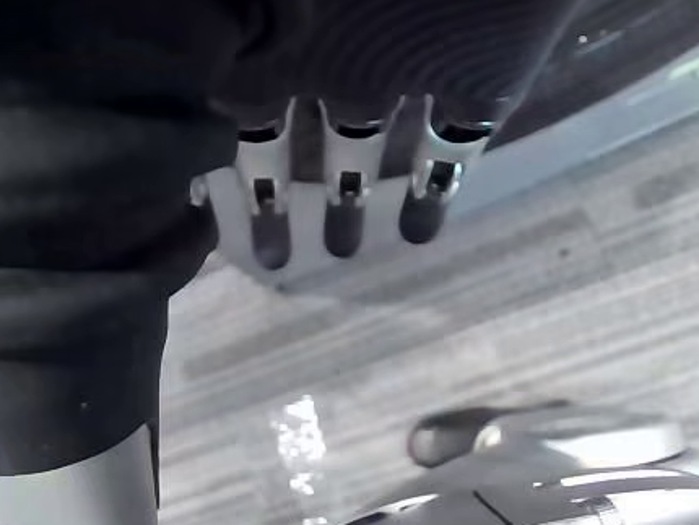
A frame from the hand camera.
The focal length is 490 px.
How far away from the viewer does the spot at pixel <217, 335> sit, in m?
0.595
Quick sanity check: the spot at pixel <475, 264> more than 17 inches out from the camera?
yes
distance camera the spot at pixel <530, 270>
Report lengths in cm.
55.9
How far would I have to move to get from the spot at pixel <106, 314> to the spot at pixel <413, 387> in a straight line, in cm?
51.4
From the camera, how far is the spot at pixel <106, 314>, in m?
0.061
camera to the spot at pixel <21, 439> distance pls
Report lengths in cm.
7.0
